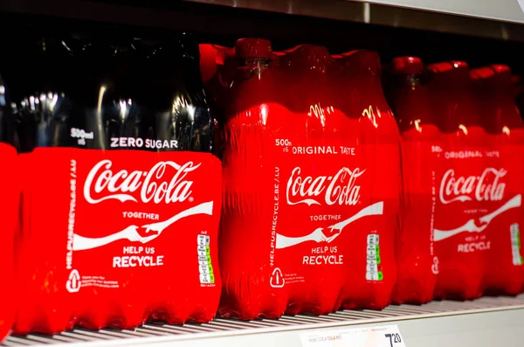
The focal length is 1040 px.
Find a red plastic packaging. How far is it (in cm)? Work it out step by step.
Location: (293, 189)
Edges: (287, 52), (300, 312)
Size in pixels = √((300 - 287)² + (312 - 52)²) = 260 px
Real size ≈ 22.2 cm
Depth = focal length · real size / size in pixels = 1040 · 22.2 / 260 = 88.8 cm
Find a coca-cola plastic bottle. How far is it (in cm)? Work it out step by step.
Location: (123, 192)
Edges: (107, 323), (139, 43)
Size in pixels = √((139 - 107)² + (323 - 43)²) = 282 px
Real size ≈ 22.3 cm
Depth = focal length · real size / size in pixels = 1040 · 22.3 / 282 = 82.2 cm
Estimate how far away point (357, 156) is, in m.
0.91
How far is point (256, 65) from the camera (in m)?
0.89
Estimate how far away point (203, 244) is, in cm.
85.5
